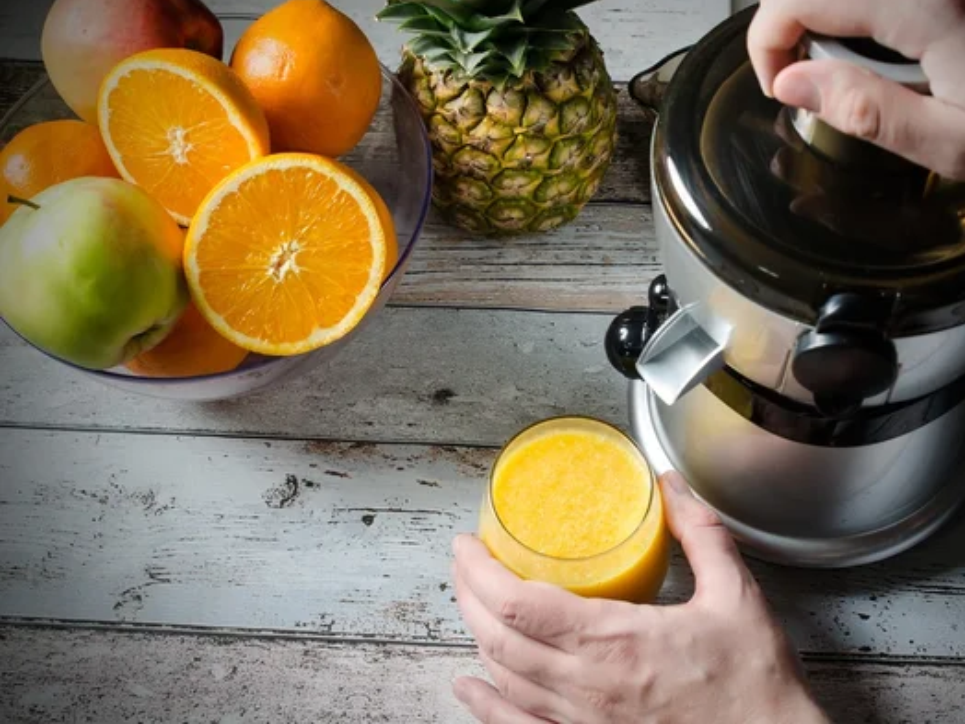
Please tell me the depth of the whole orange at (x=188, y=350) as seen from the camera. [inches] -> 32.0
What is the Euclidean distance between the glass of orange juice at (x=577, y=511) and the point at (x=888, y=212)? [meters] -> 0.201
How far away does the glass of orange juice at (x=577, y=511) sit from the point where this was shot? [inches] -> 30.5
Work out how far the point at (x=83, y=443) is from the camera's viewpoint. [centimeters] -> 86.8
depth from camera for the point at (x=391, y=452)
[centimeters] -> 86.6
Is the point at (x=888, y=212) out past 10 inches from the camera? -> Yes.
